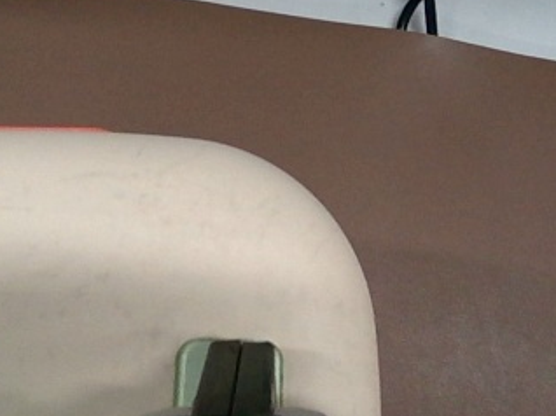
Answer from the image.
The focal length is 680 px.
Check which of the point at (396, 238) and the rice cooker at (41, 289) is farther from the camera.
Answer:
the point at (396, 238)
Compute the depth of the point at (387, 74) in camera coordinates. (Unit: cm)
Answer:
37.8 cm
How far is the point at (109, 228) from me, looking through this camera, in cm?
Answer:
17.9 cm
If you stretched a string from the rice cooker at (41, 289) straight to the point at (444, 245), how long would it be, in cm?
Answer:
23.8 cm
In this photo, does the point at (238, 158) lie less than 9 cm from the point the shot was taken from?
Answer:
no
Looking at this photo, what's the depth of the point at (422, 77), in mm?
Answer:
377 mm
